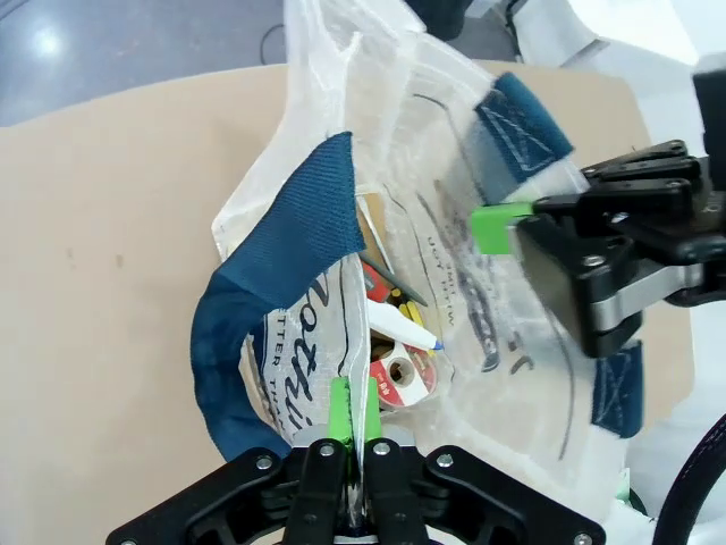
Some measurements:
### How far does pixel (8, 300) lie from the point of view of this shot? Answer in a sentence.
From the lens, pixel (8, 300) is about 31.4 centimetres away.

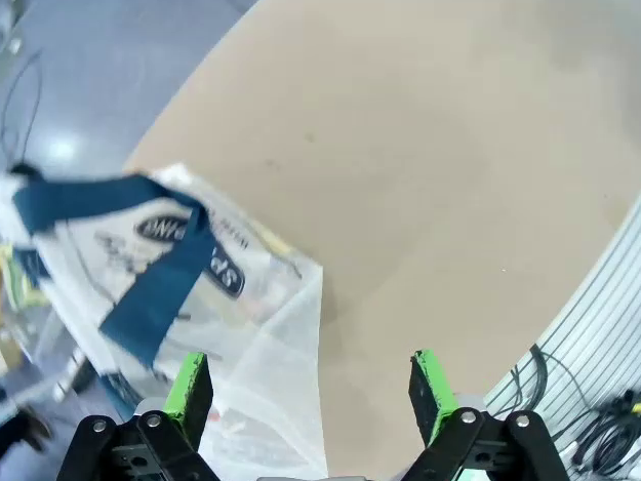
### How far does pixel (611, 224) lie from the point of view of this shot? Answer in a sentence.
From the lens, pixel (611, 224) is about 41.1 centimetres away.

